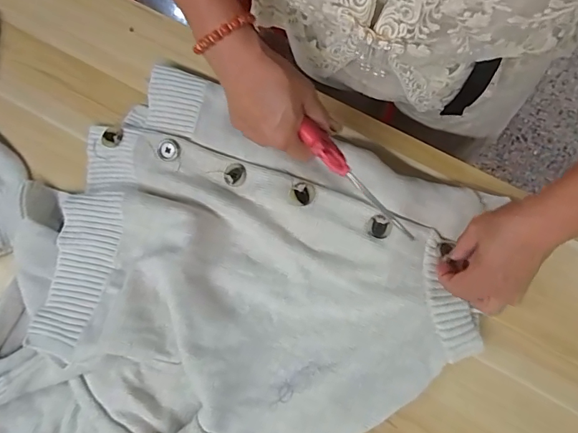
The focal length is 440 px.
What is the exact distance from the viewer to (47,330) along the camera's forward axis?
49.1cm

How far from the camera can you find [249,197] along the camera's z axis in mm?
508

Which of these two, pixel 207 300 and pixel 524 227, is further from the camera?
pixel 207 300

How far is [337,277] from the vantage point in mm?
471

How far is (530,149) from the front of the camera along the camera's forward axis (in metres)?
1.17

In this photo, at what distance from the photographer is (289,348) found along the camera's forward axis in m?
0.47

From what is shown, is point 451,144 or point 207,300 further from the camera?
point 451,144

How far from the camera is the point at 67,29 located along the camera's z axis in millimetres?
674

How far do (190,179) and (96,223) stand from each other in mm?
114

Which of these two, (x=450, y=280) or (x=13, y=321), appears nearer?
(x=450, y=280)

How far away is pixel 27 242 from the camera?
515mm

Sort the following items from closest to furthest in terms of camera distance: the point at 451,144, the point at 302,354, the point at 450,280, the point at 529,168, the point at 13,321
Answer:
the point at 450,280 < the point at 302,354 < the point at 13,321 < the point at 451,144 < the point at 529,168

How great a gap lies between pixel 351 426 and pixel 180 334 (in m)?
0.19

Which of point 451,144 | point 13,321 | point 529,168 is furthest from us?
point 529,168

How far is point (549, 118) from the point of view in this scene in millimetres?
1187

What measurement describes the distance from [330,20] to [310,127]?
0.10 metres

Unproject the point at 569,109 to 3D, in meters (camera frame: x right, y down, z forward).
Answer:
(0.814, -0.308, 1.184)

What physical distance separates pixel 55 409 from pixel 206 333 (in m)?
0.19

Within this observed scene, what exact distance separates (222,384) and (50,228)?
26.3cm

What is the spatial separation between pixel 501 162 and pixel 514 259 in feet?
3.04

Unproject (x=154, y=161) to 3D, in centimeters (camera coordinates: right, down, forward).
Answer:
(-15.6, -6.5, 53.3)

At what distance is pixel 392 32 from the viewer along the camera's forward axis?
0.30m

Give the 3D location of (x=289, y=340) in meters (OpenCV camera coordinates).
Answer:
(0.002, 0.132, 0.474)
